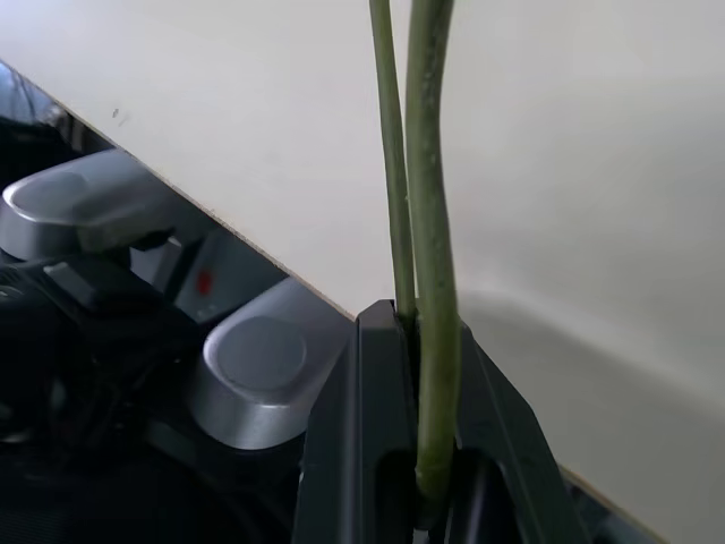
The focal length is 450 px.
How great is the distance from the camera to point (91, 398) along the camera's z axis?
0.25 meters

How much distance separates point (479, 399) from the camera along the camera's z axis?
0.07 m

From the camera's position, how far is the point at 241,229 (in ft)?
0.45

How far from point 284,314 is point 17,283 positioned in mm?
157

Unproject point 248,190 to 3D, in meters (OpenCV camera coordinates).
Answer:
(-0.035, -0.026, 0.139)

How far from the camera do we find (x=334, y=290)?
4.86 inches

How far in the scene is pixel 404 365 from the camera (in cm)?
6.9

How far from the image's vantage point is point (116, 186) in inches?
14.78

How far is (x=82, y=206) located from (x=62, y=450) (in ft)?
0.63

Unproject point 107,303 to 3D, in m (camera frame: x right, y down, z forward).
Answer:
(-0.155, 0.019, 0.271)

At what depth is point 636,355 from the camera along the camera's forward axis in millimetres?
88

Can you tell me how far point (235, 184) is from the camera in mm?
142

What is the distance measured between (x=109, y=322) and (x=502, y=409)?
0.868 ft

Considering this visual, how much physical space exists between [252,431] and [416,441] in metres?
0.23

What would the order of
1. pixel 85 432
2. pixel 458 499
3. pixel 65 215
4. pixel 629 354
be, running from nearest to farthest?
pixel 458 499 → pixel 629 354 → pixel 85 432 → pixel 65 215

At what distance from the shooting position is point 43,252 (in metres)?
0.34

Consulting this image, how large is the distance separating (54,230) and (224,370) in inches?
7.59

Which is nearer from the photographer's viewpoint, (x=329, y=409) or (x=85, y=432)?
(x=329, y=409)

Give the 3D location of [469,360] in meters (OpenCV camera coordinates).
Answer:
(0.017, 0.014, 0.070)

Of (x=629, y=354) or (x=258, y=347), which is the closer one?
(x=629, y=354)

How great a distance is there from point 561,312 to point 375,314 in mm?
41

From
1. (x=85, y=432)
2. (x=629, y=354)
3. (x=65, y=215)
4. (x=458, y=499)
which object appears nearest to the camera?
(x=458, y=499)

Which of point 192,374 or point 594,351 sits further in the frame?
point 192,374
